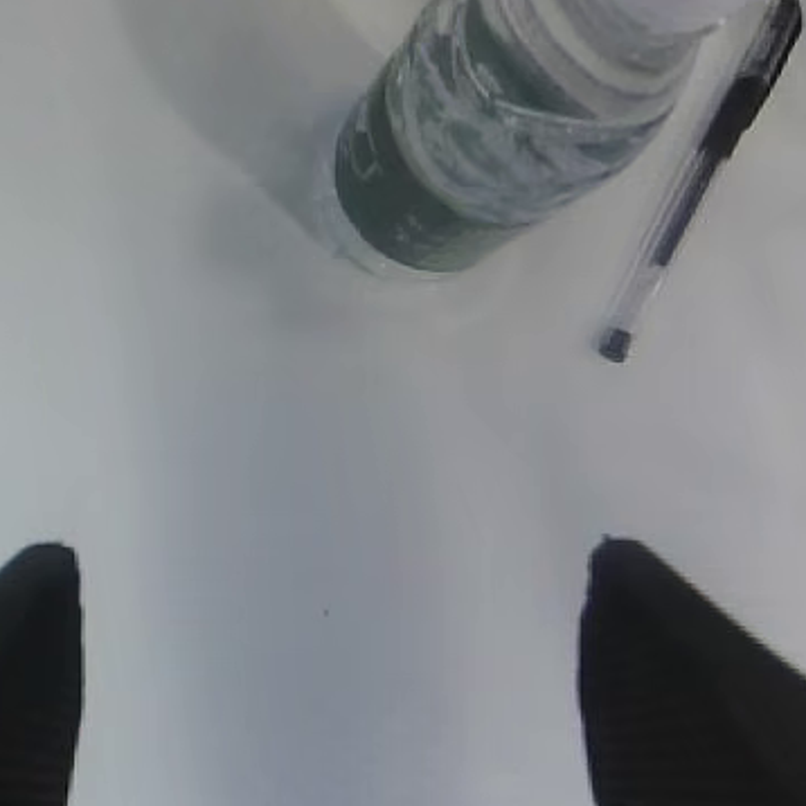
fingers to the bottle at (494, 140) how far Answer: About 15.1 cm
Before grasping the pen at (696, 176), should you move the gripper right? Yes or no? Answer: Yes
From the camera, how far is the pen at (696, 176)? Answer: About 38.3 cm
